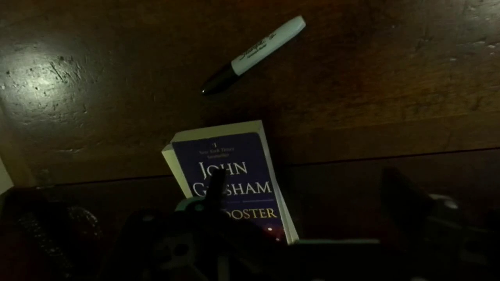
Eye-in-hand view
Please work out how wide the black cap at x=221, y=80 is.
21 mm.

